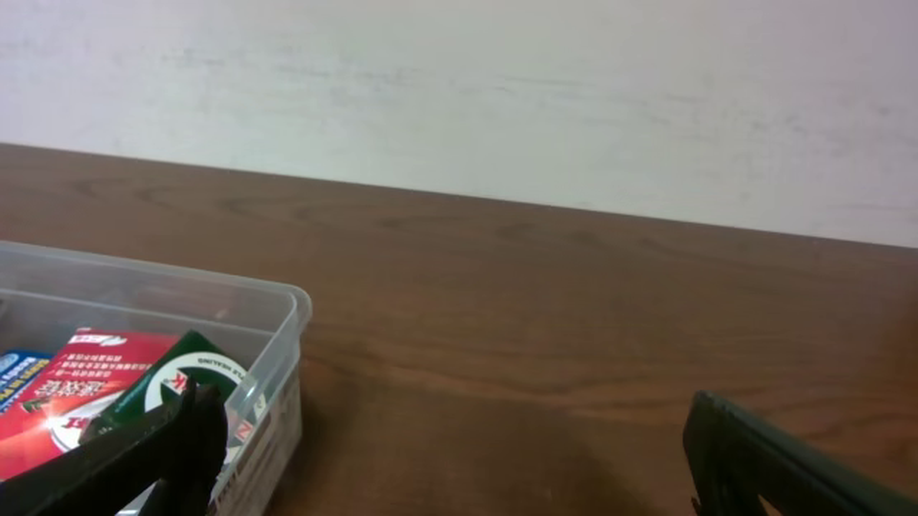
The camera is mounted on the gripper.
Looking down the gripper's axis, the fingertips are behind the container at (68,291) by 16.0cm.
Measured against the claw, the container lies left.
